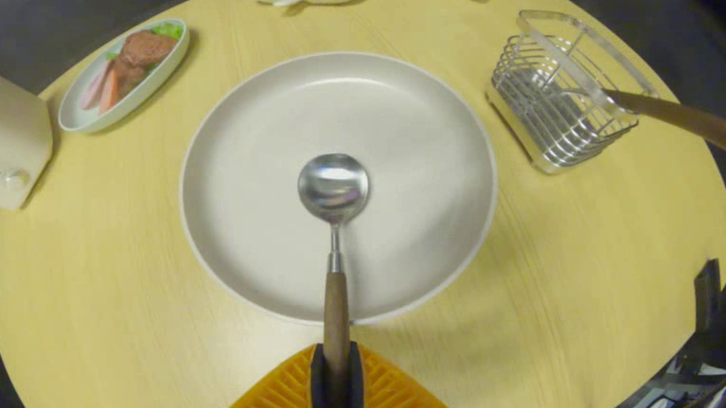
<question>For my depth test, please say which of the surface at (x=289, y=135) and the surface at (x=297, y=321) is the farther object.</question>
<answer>the surface at (x=289, y=135)</answer>
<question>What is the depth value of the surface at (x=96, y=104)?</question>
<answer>9.8 in</answer>
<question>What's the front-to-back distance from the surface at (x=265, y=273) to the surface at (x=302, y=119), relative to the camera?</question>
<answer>1.6 in</answer>
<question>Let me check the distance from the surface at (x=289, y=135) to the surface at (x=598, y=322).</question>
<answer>11.0 in</answer>
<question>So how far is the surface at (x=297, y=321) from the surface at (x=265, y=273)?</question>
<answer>1.8 in</answer>
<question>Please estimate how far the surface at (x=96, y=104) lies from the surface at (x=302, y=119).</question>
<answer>11.1 in</answer>
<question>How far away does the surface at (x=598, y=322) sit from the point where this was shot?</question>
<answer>6.4 in</answer>
